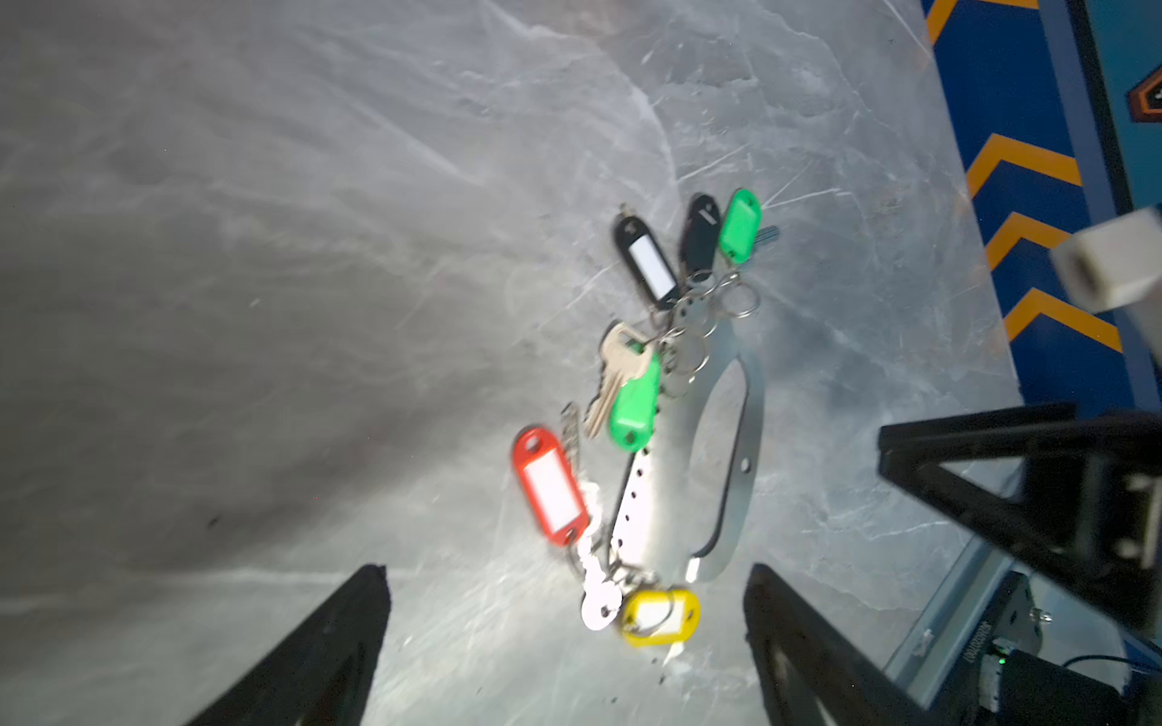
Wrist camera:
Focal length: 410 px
Q1. Tapping the green-tagged key at (744,215) on its right side as the camera sees it: will that move the green-tagged key at (744,215) away from the red tag at (538,457)?
A1. no

Q2. Tap the green-tagged key at (744,215) on its left side, camera view. Does the green-tagged key at (744,215) end up closer or farther, relative to the red tag at (538,457)?
A2. farther

